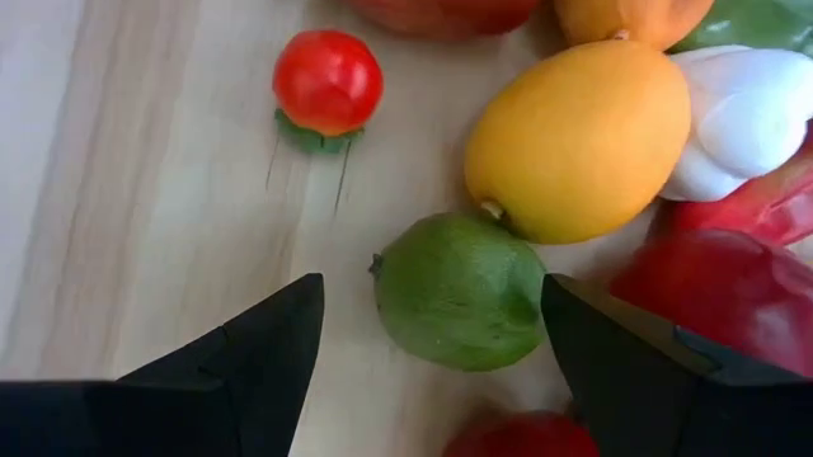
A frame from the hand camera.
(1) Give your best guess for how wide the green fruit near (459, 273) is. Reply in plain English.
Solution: Maybe 5 centimetres.
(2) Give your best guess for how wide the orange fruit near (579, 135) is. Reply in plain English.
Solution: Maybe 5 centimetres.
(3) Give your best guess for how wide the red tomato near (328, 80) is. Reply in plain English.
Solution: Maybe 3 centimetres.
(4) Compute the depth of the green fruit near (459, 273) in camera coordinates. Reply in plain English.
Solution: Maybe 11 centimetres.
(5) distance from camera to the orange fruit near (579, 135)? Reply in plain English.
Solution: 11 centimetres from the camera.
